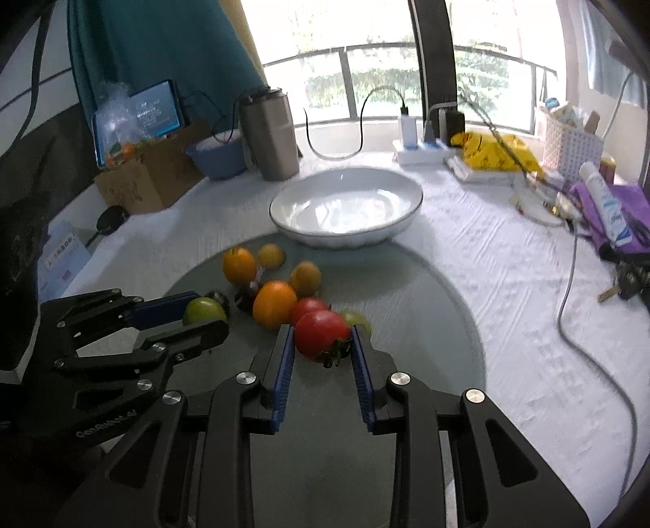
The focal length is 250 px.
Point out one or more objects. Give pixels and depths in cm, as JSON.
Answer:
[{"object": "cardboard box", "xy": [150, 179], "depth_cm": 38.3}, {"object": "red tomato", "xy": [321, 335], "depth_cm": 11.0}]

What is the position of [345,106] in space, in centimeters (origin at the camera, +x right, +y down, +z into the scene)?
(18.8, -121.6, 162.7)

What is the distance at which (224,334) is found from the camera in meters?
0.14

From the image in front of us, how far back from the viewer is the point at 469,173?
0.977 feet

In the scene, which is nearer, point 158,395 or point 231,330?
point 158,395

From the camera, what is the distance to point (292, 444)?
0.409 feet

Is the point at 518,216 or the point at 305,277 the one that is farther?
the point at 518,216

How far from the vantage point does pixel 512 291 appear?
0.17m

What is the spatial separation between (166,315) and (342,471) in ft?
0.49

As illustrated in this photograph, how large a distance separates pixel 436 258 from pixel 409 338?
0.09 metres

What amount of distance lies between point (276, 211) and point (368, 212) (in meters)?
0.11

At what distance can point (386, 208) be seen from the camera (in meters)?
0.28

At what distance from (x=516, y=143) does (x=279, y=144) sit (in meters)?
0.39

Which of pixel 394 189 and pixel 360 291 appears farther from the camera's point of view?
pixel 394 189

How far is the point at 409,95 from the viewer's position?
148.5 centimetres

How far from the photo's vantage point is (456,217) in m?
0.26

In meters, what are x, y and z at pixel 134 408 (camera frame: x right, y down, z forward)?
(-0.072, 0.055, 0.065)

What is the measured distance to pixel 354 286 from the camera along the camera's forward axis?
21.3 cm
